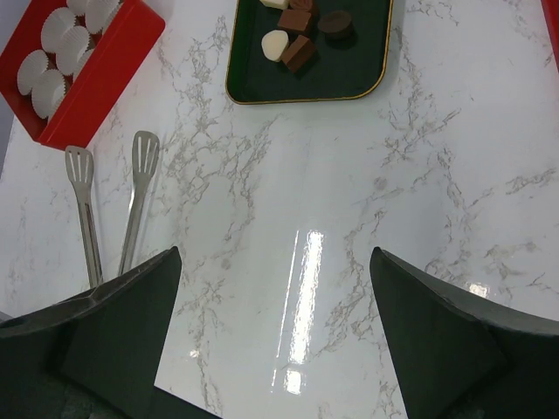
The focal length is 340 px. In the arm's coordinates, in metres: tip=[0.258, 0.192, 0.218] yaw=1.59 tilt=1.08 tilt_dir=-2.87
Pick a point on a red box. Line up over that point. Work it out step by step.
Red box: pixel (136, 26)
Going straight down, the gripper lands at: (365, 261)
Offset right in the picture ≈ -0.278 m
Offset up in the picture ≈ 0.314 m
Picture right, in the arm's axes = (cos(yaw), sin(yaw)) = (cos(1.59), sin(1.59)) = (-0.019, 1.000)
Picture up, in the arm's axes = (-sin(yaw), cos(yaw)) = (-1.000, -0.019)
Move = offset right × picture right + offset up × picture up = -0.278 × (-0.019, 1.000) + 0.314 × (-1.000, -0.019) = (-0.309, -0.284) m
Target = tip + move = (0.258, 0.192) + (-0.309, -0.284) = (-0.051, -0.092) m
Length of the move = √((-0.309)² + (-0.284)²) = 0.420 m
Lined up already (within 0.02 m)? 0.420 ≥ 0.02, so no
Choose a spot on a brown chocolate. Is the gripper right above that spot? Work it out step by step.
Brown chocolate: pixel (301, 50)
Going straight down, the gripper lands at: (365, 261)
Offset right in the picture ≈ -0.051 m
Offset up in the picture ≈ 0.224 m
Picture right, in the arm's axes = (cos(yaw), sin(yaw)) = (cos(1.59), sin(1.59)) = (-0.019, 1.000)
Picture up, in the arm's axes = (-sin(yaw), cos(yaw)) = (-1.000, -0.019)
Move = offset right × picture right + offset up × picture up = -0.051 × (-0.019, 1.000) + 0.224 × (-1.000, -0.019) = (-0.223, -0.055) m
Target = tip + move = (0.258, 0.192) + (-0.223, -0.055) = (0.035, 0.137) m
Length of the move = √((-0.223)² + (-0.055)²) = 0.230 m
Lined up (within 0.02 m)? 0.230 ≥ 0.02, so no
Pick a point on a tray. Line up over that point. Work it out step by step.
Tray: pixel (346, 70)
Going straight down, the gripper lands at: (365, 261)
Offset right in the picture ≈ -0.008 m
Offset up in the picture ≈ 0.201 m
Picture right, in the arm's axes = (cos(yaw), sin(yaw)) = (cos(1.59), sin(1.59)) = (-0.019, 1.000)
Picture up, in the arm's axes = (-sin(yaw), cos(yaw)) = (-1.000, -0.019)
Move = offset right × picture right + offset up × picture up = -0.008 × (-0.019, 1.000) + 0.201 × (-1.000, -0.019) = (-0.201, -0.012) m
Target = tip + move = (0.258, 0.192) + (-0.201, -0.012) = (0.057, 0.180) m
Length of the move = √((-0.201)² + (-0.012)²) = 0.201 m
Lined up already (within 0.02 m)? 0.201 ≥ 0.02, so no
